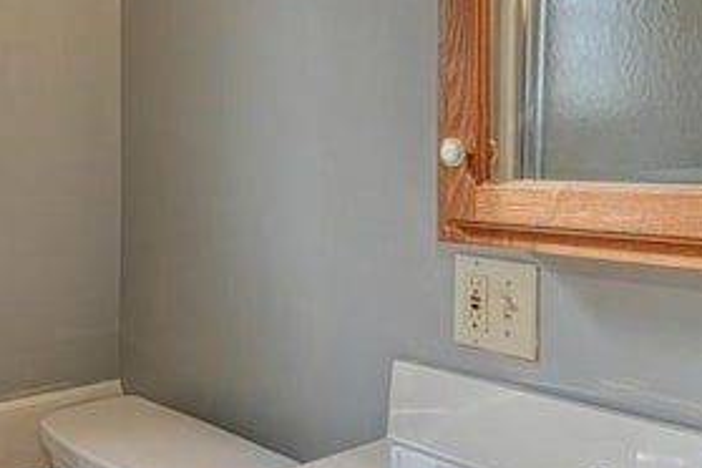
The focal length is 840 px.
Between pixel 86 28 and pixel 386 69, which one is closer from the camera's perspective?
pixel 386 69

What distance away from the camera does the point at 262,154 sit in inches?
53.0

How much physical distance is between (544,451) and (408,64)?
52cm

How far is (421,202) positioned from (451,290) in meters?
0.12

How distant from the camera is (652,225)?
2.61 ft

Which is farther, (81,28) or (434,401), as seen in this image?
(81,28)

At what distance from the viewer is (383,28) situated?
3.81 ft

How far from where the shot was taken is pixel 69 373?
1.57 m

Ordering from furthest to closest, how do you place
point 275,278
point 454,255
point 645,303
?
point 275,278 > point 454,255 > point 645,303

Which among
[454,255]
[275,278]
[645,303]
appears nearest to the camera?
[645,303]

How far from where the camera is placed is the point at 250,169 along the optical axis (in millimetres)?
1368

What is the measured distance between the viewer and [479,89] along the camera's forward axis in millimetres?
948

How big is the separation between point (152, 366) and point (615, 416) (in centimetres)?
91

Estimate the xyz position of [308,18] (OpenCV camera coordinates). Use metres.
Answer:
(-0.07, -0.33, 1.26)

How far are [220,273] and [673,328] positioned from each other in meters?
0.76

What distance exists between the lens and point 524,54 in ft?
3.13

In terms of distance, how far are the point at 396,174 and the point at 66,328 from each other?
765 millimetres

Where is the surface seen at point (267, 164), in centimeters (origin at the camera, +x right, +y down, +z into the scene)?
(-14, -11, 134)

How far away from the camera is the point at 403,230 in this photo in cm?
116

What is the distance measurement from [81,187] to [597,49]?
1.02 m

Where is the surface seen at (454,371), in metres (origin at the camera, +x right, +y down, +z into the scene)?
(0.13, 0.17, 1.11)

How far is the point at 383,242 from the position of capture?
1185 millimetres

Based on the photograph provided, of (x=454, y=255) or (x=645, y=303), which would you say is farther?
(x=454, y=255)
